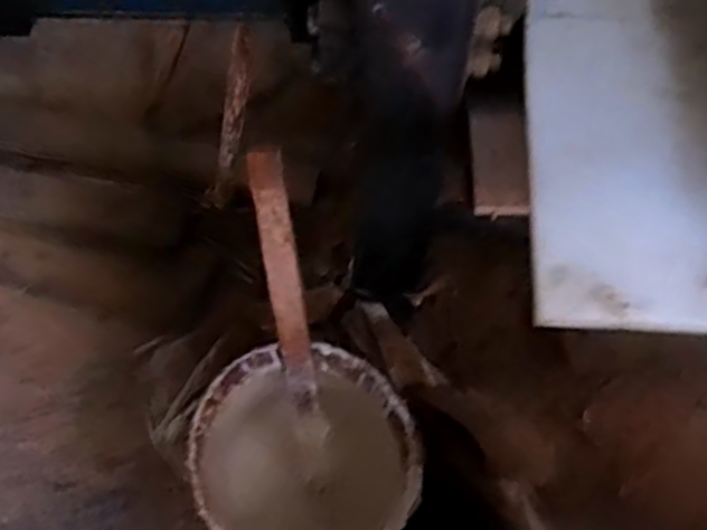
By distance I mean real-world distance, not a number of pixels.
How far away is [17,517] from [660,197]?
1.189 meters

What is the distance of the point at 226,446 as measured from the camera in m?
1.094

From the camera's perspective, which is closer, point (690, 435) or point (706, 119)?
point (706, 119)

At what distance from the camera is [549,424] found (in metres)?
1.380

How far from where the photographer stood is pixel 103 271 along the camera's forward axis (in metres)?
1.514

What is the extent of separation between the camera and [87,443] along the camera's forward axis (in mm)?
1341

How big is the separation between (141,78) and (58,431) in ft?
2.338

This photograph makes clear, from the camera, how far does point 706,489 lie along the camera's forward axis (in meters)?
1.262

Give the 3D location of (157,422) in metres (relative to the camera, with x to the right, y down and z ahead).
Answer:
(-0.350, 0.280, 1.334)

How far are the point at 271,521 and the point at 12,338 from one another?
707mm

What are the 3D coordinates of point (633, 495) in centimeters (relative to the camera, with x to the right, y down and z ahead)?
(48.7, 40.2, 131.1)

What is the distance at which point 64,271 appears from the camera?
1.516 meters

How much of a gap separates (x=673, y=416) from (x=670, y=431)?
0.085 ft

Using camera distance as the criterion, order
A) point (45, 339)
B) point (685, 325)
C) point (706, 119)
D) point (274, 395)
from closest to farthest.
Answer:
point (685, 325) < point (706, 119) < point (274, 395) < point (45, 339)

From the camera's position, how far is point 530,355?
140.1 cm

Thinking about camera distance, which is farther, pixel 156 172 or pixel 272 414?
pixel 156 172

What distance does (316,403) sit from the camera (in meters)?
0.990

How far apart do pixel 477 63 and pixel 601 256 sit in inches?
8.23

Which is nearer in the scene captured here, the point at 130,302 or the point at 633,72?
the point at 633,72

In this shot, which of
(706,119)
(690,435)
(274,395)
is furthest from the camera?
(690,435)

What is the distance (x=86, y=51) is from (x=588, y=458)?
4.069ft

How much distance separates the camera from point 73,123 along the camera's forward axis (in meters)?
1.522

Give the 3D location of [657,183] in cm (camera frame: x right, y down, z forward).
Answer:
(23.5, -6.3, 58.3)
